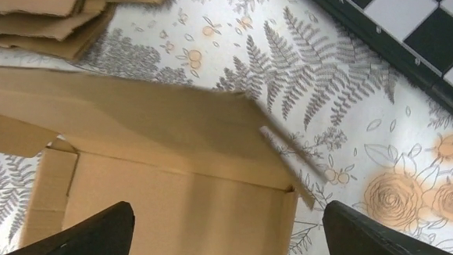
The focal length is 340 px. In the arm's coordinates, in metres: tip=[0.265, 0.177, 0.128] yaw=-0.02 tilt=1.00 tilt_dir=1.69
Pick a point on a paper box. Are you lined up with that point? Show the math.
Paper box: pixel (184, 202)
Where the gripper would land if it went straight down: (261, 207)
Offset right in the image ≈ -0.063 m
Offset up in the image ≈ 0.004 m
Image right, in the arm's axes = (cos(yaw), sin(yaw)) = (cos(-0.02), sin(-0.02)) = (1.000, -0.020)
Image up, in the arm's axes = (-sin(yaw), cos(yaw)) = (0.020, 1.000)
Move = offset right * image right + offset up * image up = -0.063 * (1.000, -0.020) + 0.004 * (0.020, 1.000) = (-0.063, 0.005) m
Goal = tip + move = (0.265, 0.177) + (-0.063, 0.005) = (0.202, 0.182) m
Distance to move = sqrt((-0.063)^2 + 0.005^2) = 0.063 m
Lined up (within 0.02 m)? 0.063 >= 0.02, so no
